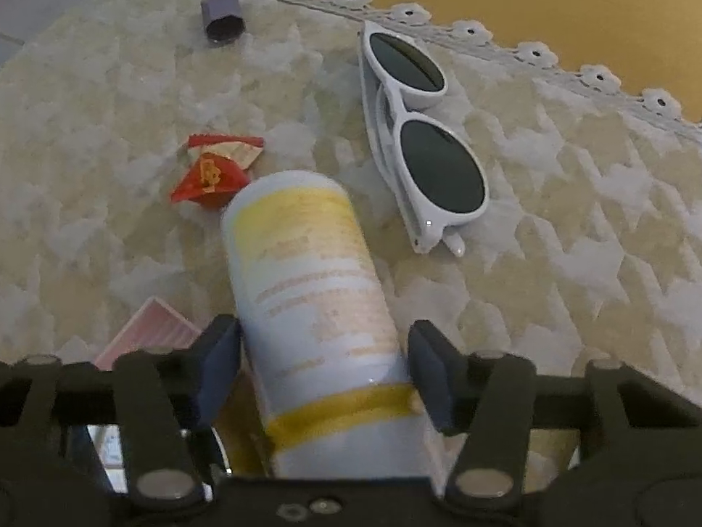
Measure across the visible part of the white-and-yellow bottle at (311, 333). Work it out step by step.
Actual size ≈ 3.8 cm
Opposite edges: (244, 349), (391, 315)
Apparent size = √((391 − 244)² + (349 − 315)²) = 151 px
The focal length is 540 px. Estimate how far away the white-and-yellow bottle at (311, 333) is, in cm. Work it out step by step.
Distance = focal length × actual size ÷ apparent size = 540 × 3.8 ÷ 151 = 13.6 cm
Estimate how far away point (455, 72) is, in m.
0.246
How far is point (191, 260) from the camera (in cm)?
20.2
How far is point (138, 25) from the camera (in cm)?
29.2
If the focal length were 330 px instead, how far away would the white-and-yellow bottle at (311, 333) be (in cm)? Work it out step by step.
Distance = focal length × actual size ÷ apparent size = 330 × 3.8 ÷ 151 = 8.3 cm
